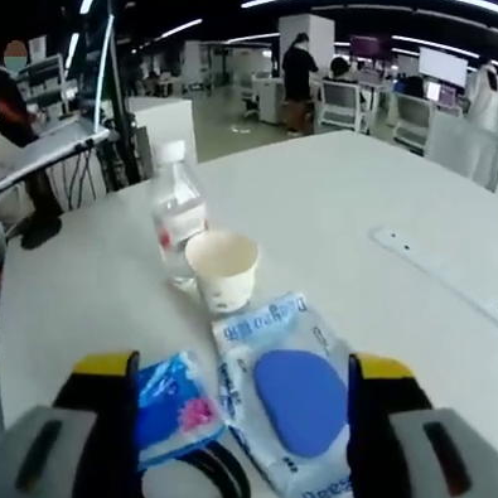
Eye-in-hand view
(1) Packing a shelf left to right in the order shown in the photo, does the bottle at pixel x=179, y=206 go in after or before the blue tissue pack at pixel x=283, y=377?
[a] after [b] before
Solution: b
(2) A hand reaching in from which edge of the photo is more likely to knock the long white power strip at pixel x=388, y=238, left or right?
[a] left [b] right
Solution: b
(3) The gripper is over the blue tissue pack at pixel x=283, y=377 and must go to the bottle at pixel x=179, y=206. Which way across the image should it move, right or left?
[a] left [b] right
Solution: a
(4) Is the cream paper cup at pixel x=223, y=257 the wrong answer to 'which is more to the left in this image, the cream paper cup at pixel x=223, y=257 or the long white power strip at pixel x=388, y=238?'
[a] no [b] yes
Solution: a
